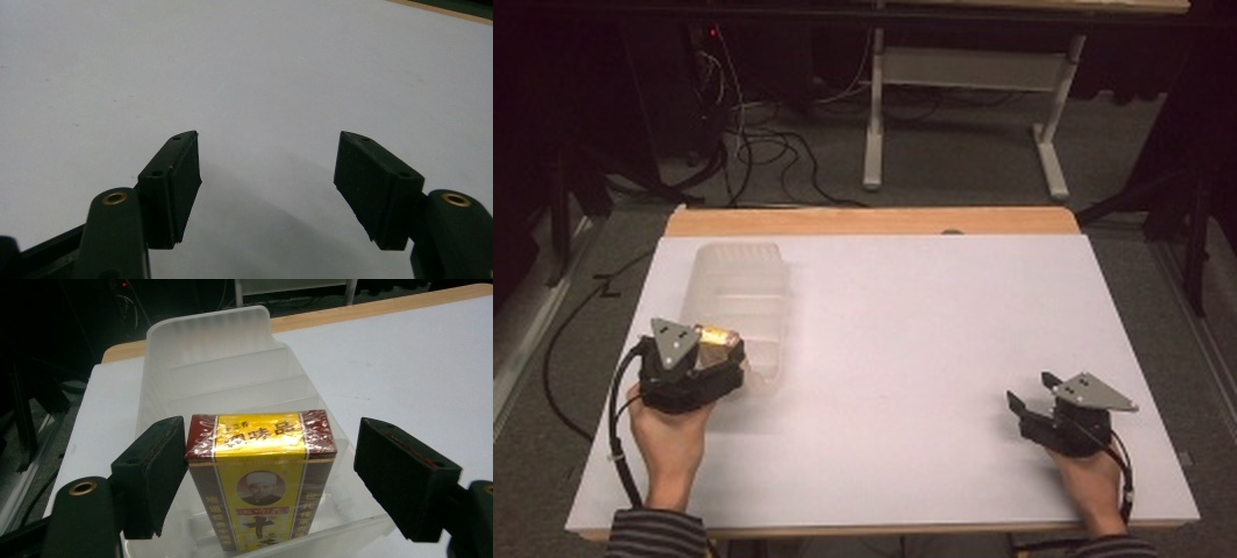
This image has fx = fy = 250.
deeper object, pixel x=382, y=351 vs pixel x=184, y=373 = pixel x=382, y=351
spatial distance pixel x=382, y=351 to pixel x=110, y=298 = 1.279 m
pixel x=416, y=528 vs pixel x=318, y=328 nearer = pixel x=416, y=528
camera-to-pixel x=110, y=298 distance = 1.191 m
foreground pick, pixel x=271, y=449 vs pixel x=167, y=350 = pixel x=271, y=449
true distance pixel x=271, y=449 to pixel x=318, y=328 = 0.363 m
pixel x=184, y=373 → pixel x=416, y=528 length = 0.226 m
